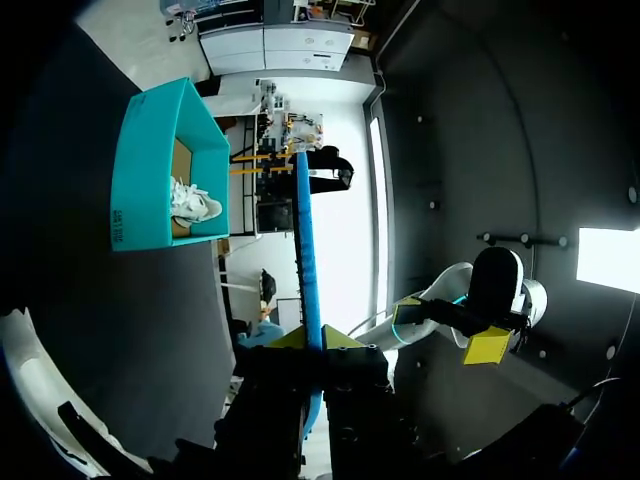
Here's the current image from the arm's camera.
Please determine how far apart pixel (477, 246) and pixel (464, 145) are. Measure in cm. No need to be exact. Don't use digits.
One hundred thirty centimetres.
How far from pixel (446, 172) is pixel (218, 189) (cm)? No need to be exact. Don't use digits.
Two hundred ninety-seven centimetres.
From the camera, how far is pixel (477, 246) (cm)? No need to be exact. Don't use digits.
Two hundred six centimetres.
What's the z-distance of pixel (350, 253) from the camera (cm)? No need to be exact. Don't use digits.
Three hundred thirty-six centimetres.
does the camera sit more than 160 centimetres from pixel (438, 273)
Yes.
Camera-to-pixel (253, 274) range (cm)? No need to be exact. Don't use digits.
Three hundred six centimetres.
What's the range from the camera to pixel (446, 172) (cm)? No need to be exact. Don't use digits.
Two hundred forty-seven centimetres.
Measure pixel (350, 253) to pixel (253, 274), straight line. Measure in cm. No need to be exact. Don't use digits.
One hundred fifty-five centimetres.
